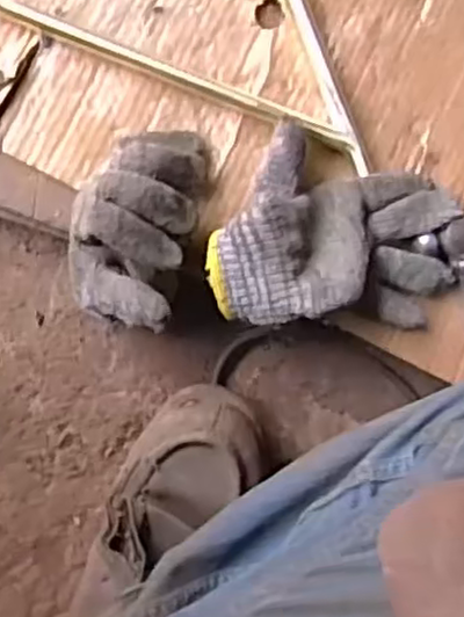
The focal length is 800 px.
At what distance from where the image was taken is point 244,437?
23.66 inches

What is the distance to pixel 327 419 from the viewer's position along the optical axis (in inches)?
26.39

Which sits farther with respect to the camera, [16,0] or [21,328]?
[21,328]

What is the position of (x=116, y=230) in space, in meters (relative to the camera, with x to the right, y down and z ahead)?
(-0.076, -0.052, 0.521)

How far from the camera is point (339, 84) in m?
0.614

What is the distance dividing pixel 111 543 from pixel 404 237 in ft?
1.012

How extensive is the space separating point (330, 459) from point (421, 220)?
215 mm

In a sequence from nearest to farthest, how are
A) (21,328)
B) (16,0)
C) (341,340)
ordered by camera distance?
(16,0)
(21,328)
(341,340)

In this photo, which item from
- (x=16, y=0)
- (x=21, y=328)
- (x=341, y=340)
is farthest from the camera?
(x=341, y=340)

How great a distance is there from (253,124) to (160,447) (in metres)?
0.249

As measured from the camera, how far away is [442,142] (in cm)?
64.1

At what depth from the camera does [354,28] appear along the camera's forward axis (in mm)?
612

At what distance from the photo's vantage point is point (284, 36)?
59.7 centimetres

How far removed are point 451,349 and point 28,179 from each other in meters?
0.352

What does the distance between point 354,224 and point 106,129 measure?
195 mm

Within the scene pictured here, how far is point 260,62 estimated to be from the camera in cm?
59.6

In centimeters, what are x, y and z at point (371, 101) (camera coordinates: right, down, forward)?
(10.8, -16.2, 62.2)

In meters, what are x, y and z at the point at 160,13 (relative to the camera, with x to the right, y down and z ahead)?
(-0.053, -0.221, 0.578)

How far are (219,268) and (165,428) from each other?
0.407 ft

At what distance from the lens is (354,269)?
1.912ft

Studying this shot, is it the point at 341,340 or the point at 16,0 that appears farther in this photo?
the point at 341,340

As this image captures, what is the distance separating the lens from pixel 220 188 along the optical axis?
1.951 ft
